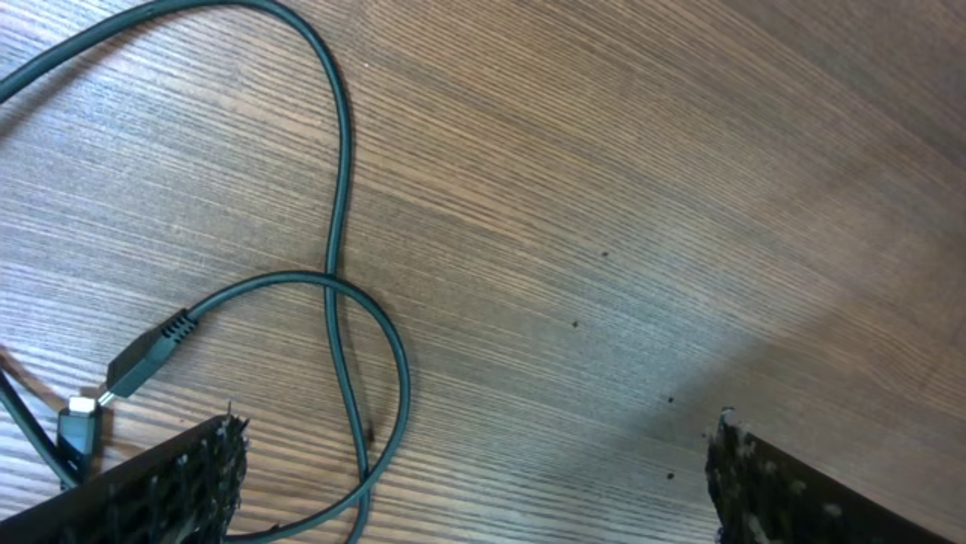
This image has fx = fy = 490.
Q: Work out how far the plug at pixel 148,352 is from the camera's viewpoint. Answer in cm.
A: about 20.7 centimetres
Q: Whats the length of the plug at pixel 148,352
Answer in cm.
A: about 4.5 centimetres
